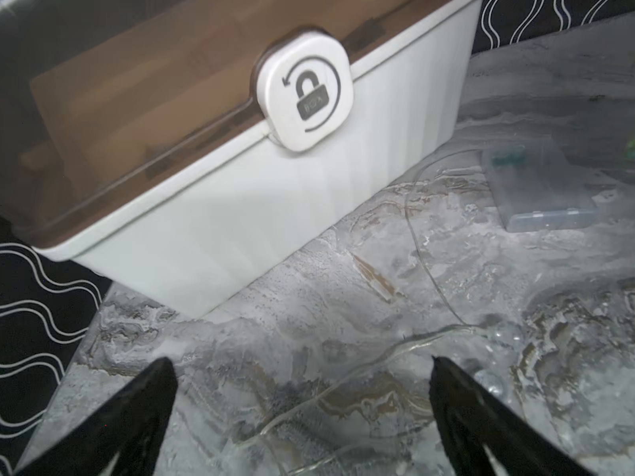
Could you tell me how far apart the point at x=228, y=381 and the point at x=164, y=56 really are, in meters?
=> ~0.202 meters
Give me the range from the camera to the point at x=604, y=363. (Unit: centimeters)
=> The depth is 16.1 centimeters.
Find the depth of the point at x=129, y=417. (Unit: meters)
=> The depth is 0.073 meters.
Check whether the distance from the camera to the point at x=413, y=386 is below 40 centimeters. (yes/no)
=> yes
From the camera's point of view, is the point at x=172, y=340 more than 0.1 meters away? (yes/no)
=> yes
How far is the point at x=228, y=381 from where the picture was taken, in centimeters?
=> Maybe 20.7 centimeters.
